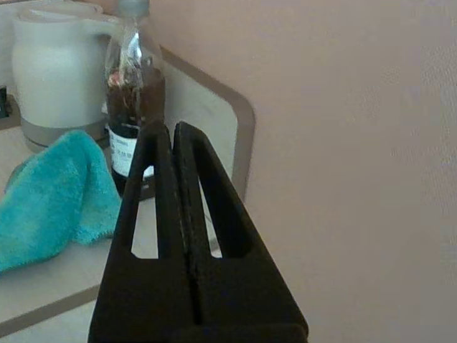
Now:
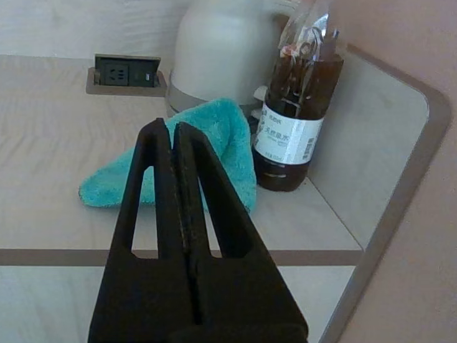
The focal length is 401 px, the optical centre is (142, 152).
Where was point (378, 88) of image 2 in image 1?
[198, 98]
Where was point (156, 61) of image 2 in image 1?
[2, 89]
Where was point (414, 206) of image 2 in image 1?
[251, 191]
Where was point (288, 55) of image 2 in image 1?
[115, 85]
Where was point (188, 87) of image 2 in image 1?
[38, 118]
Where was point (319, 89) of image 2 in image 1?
[151, 109]
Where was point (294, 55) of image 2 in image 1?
[120, 84]
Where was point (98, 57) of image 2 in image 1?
out of view
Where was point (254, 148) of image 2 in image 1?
[113, 169]
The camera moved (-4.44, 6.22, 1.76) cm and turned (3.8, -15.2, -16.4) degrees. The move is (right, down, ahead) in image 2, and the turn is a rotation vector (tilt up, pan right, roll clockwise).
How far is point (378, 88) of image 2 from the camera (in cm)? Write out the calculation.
Match in image 1: (198, 98)
Lens distortion: small
Corrected for the turn = (198, 98) rotated by (-3.8, 15.2, 16.4) degrees = (322, 157)
Parallax in y = 157 - 88 = 69 px
Pixels from centre = 157 - 152 = 5 px
Depth = (focal length × move down - pixels from centre × move ahead) / parallax = (401 × 6.22 - 5 × 1.76) / 69 = (2494.22 - 8.8) / 69 = 2485.42 / 69 = 36.0 cm
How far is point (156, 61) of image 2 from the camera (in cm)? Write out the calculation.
Match in image 1: (2, 89)
Lens distortion: small
Corrected for the turn = (2, 89) rotated by (-3.8, 15.2, 16.4) degrees = (131, 98)
Parallax in y = 98 - 61 = 37 px
Pixels from centre = 98 - 152 = -54 px
Depth = (focal length × move down - pixels from centre × move ahead) / parallax = (401 × 6.22 - (-54) × 1.76) / 37 = (2494.22 - (-95.04)) / 37 = 2589.26 / 37 = 70.0 cm
